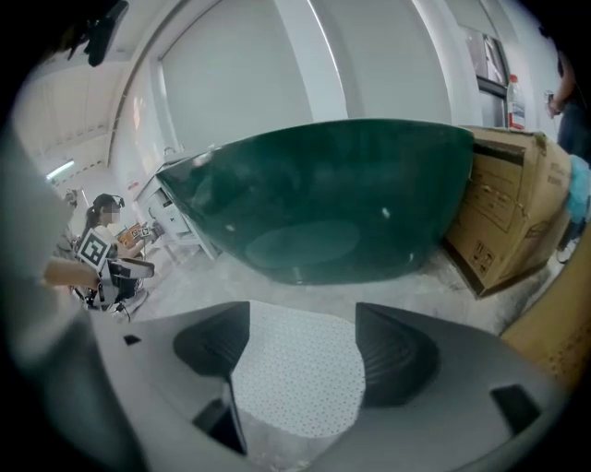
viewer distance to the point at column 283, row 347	37.8 cm
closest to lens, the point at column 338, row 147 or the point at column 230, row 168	The point at column 338, row 147
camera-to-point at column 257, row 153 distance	25.1 cm
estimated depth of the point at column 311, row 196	29.0 cm
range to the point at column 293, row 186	28.2 cm
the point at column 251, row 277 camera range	70.7 cm
